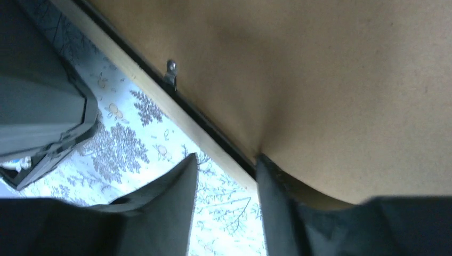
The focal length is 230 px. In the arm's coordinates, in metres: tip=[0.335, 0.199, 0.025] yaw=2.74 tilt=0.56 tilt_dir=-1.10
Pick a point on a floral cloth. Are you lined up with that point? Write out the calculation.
Floral cloth: at (138, 145)
Where the gripper would land: (232, 152)
Error right in the picture ~ -0.107 m
Error up in the picture ~ -0.032 m (as if seen from straight overhead; perspective puts the point's pixel above the landing spot)
Picture right, in the arm's axes = (cos(yaw), sin(yaw)) = (cos(2.74), sin(2.74)) = (-0.920, 0.391)
Picture up, in the arm's axes = (-sin(yaw), cos(yaw)) = (-0.391, -0.920)
Move = error right * picture right + error up * picture up = -0.107 * (-0.920, 0.391) + (-0.032) * (-0.391, -0.920) = (0.111, -0.012) m
Goal = tip + move = (0.335, 0.199) + (0.111, -0.012) = (0.446, 0.187) m
Length of the move = sqrt(0.111**2 + (-0.012)**2) = 0.112 m
Lined up (within 0.02 m)? 0.112 >= 0.02, so no
